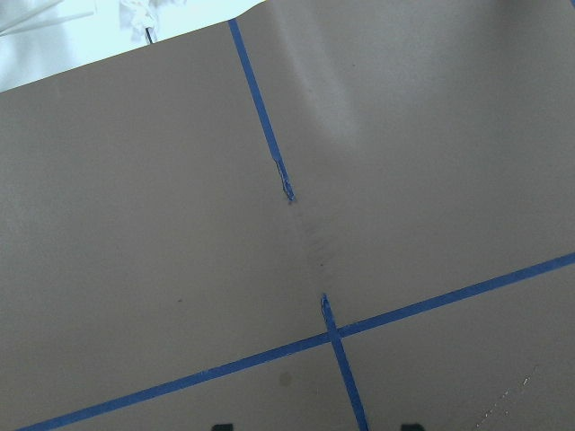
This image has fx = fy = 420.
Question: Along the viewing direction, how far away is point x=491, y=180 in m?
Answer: 0.447 m

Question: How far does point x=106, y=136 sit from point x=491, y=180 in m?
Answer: 0.441 m

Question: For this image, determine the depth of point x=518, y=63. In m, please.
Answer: 0.479 m

